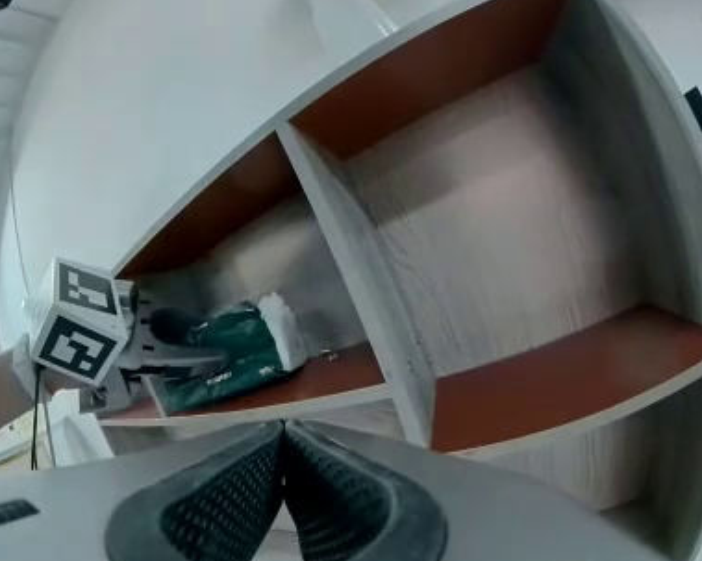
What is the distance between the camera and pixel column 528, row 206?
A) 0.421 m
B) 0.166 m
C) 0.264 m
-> C)
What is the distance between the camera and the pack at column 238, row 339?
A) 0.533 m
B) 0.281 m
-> B)
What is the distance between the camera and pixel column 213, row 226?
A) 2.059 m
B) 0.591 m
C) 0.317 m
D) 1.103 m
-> C)
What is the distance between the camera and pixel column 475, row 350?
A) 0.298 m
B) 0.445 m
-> A)
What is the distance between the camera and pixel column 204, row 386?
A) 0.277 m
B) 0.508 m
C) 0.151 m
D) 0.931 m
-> A)
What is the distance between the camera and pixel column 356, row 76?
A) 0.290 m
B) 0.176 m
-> B)
